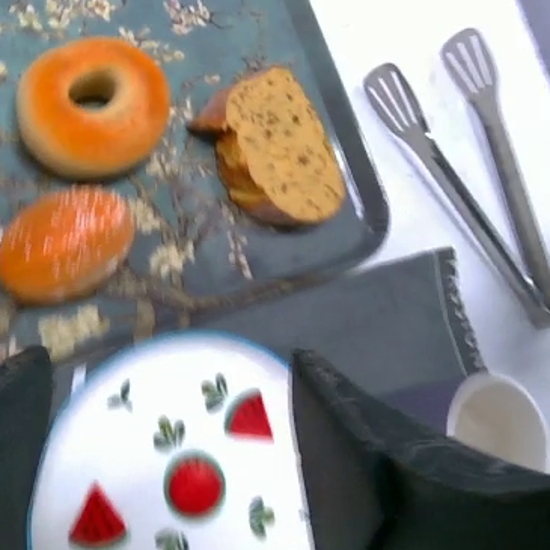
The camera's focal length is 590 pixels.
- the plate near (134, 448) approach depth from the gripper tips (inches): 2.7
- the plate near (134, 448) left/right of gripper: left
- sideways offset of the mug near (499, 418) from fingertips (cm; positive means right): 19.5
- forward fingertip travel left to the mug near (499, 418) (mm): 90
